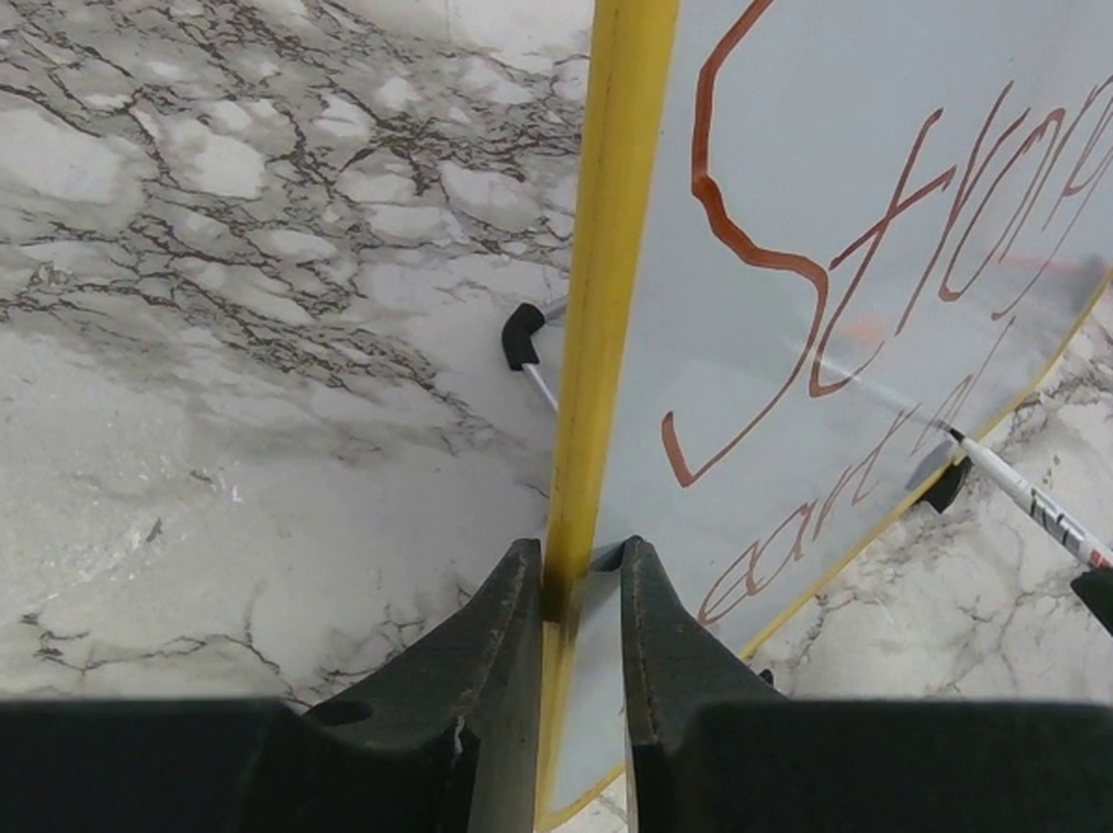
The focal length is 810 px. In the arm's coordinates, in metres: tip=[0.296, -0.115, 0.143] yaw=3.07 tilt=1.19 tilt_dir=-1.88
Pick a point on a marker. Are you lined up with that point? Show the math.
Marker: at (1041, 507)
Spot straight below the gripper: (388, 604)
Gap right in the image ~ 0.215 m
Gap up in the image ~ 0.037 m
Image right, in the arm's axes = (cos(yaw), sin(yaw)) = (cos(3.07), sin(3.07)) = (-0.997, 0.072)
Image up, in the arm's axes = (-sin(yaw), cos(yaw)) = (-0.072, -0.997)
Move = gap right * image right + gap up * image up = 0.215 * (-0.997, 0.072) + 0.037 * (-0.072, -0.997) = (-0.217, -0.021) m
Target = tip + move = (0.296, -0.115) + (-0.217, -0.021) = (0.079, -0.136) m
Length of the move = sqrt((-0.217)**2 + (-0.021)**2) = 0.218 m
Lined up (within 0.02 m)? 0.218 >= 0.02, so no
